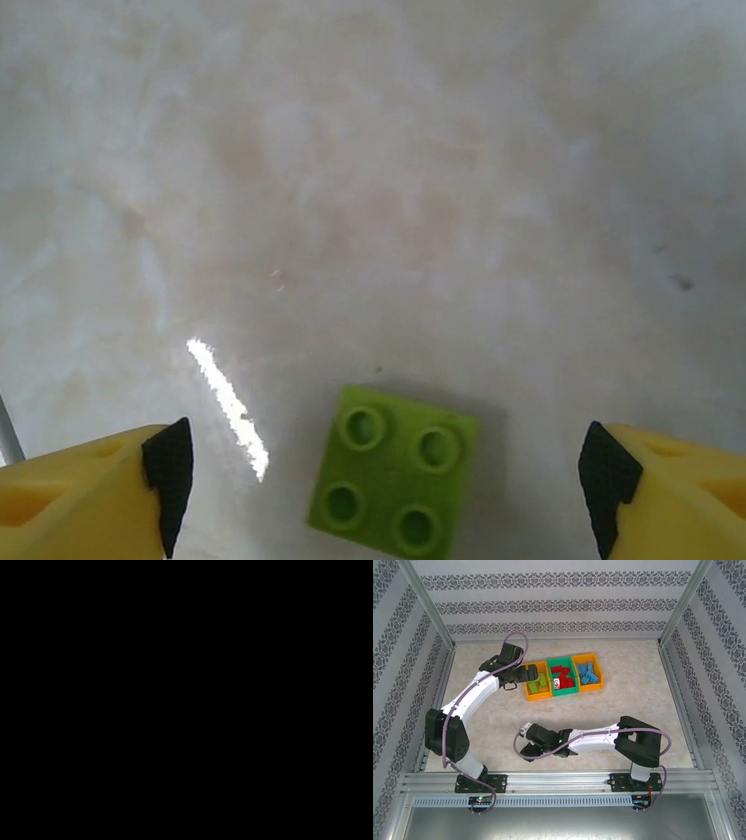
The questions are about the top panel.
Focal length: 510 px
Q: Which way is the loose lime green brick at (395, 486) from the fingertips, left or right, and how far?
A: 2 millimeters right
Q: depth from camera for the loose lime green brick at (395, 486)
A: 111 millimeters
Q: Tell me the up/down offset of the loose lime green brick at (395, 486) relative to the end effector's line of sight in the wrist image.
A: 21 millimeters down
